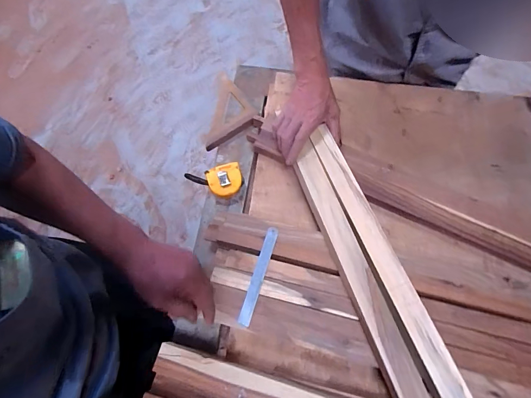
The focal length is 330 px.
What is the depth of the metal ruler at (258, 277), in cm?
57.5
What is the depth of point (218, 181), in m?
0.66
